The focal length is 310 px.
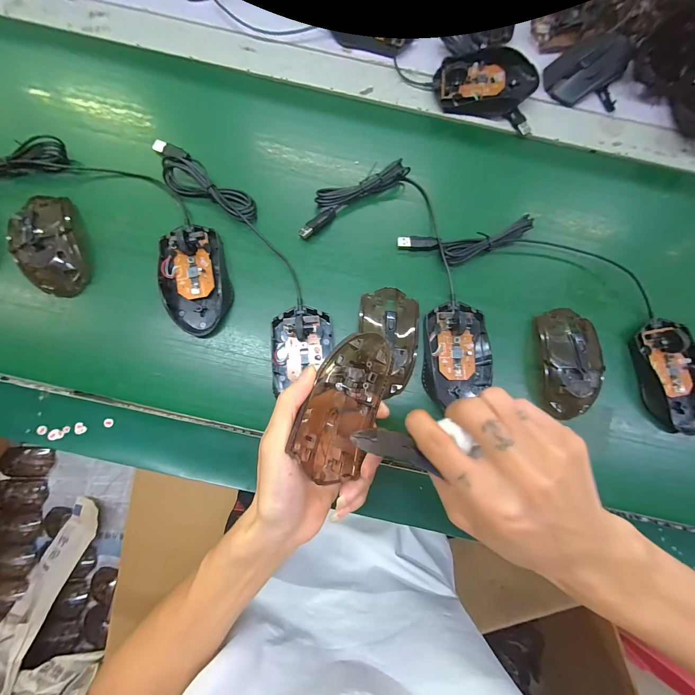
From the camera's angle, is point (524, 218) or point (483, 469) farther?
point (524, 218)

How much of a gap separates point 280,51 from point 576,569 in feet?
1.85

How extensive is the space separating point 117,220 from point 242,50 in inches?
9.88

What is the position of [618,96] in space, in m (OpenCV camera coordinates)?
(0.334, -0.309, 0.377)

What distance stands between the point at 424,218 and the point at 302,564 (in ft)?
1.50

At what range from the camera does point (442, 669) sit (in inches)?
10.15

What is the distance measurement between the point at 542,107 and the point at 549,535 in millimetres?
463

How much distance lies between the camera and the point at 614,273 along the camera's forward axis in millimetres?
333

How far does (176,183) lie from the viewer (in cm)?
32.8

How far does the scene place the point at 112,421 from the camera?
295 mm

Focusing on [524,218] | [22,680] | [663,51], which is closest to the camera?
[524,218]

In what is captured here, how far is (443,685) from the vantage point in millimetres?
247

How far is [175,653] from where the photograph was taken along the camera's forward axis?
0.755 ft

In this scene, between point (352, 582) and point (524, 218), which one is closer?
point (524, 218)

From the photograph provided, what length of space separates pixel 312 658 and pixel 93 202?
1.674 ft

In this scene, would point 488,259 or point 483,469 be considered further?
point 488,259

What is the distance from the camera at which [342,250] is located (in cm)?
33.2

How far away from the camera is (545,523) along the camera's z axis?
161 millimetres

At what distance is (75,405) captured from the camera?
29.6 centimetres

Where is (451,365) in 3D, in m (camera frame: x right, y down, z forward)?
(0.105, 0.018, 0.308)

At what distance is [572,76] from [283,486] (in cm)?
53.8

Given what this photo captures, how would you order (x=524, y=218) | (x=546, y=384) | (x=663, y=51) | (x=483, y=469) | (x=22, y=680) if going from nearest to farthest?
(x=483, y=469) → (x=546, y=384) → (x=524, y=218) → (x=663, y=51) → (x=22, y=680)

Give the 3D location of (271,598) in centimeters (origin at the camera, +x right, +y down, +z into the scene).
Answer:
(-8.7, 28.7, 35.0)
